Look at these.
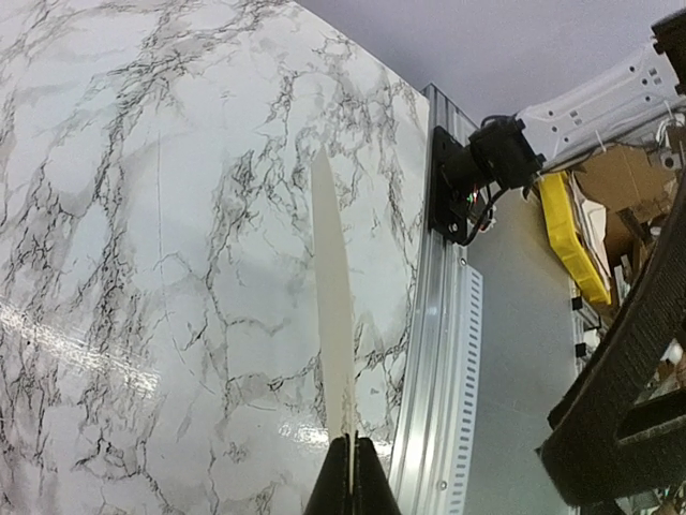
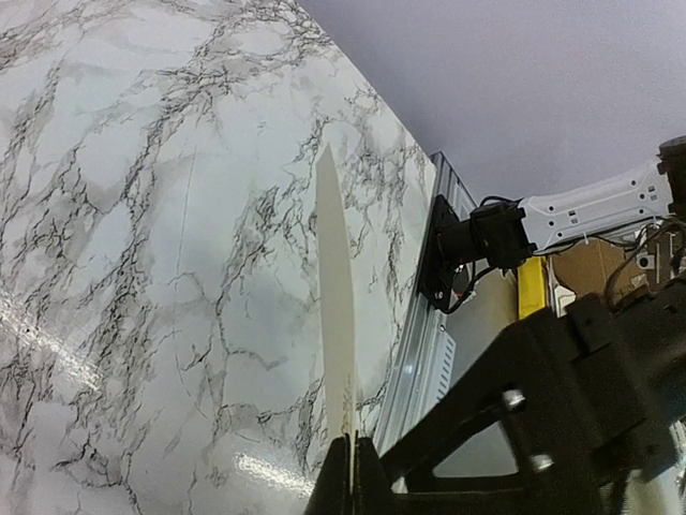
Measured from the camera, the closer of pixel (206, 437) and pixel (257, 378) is pixel (206, 437).
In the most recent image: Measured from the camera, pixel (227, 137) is 29.8 centimetres away.
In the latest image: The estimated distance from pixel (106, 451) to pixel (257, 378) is 12.7 centimetres.
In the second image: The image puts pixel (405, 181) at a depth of 51.1 centimetres.
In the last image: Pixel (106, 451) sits 16.8 centimetres from the camera.
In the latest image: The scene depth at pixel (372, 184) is 44.6 centimetres.
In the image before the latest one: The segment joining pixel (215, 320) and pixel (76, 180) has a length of 14.9 centimetres.
